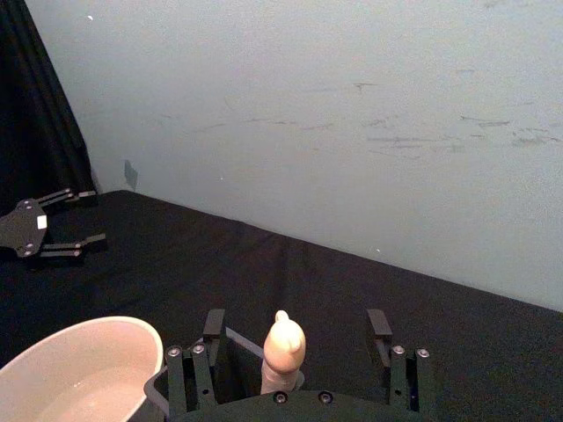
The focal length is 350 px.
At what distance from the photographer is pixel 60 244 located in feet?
1.12

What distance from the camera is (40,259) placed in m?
0.33

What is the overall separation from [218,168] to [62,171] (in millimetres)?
552

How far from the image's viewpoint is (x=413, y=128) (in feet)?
1.18

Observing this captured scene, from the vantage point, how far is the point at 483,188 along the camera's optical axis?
1.110 ft

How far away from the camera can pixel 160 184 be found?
0.74 m

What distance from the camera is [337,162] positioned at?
436 mm

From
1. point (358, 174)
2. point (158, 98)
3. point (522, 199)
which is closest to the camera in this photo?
point (522, 199)

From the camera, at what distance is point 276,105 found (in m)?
0.46

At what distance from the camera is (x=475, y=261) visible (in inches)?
14.65

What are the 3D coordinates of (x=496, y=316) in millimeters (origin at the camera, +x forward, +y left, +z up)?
(333, -211, -102)

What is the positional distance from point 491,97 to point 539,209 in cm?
11.3

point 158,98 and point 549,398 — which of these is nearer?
point 549,398

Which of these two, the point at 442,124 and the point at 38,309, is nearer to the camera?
the point at 442,124

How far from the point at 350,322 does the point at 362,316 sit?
15 mm

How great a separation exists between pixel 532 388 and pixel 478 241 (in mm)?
143

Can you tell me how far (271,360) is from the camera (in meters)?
0.14

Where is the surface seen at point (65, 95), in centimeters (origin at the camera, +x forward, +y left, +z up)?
(86.9, 54.1, 29.4)

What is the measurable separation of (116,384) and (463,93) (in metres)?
0.41

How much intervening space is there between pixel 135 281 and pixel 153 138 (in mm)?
326

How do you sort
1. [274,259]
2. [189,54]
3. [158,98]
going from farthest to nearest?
[158,98], [189,54], [274,259]

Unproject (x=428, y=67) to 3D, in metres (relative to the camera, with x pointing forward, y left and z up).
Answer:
(0.326, -0.142, 0.137)

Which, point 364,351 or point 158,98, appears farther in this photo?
point 158,98
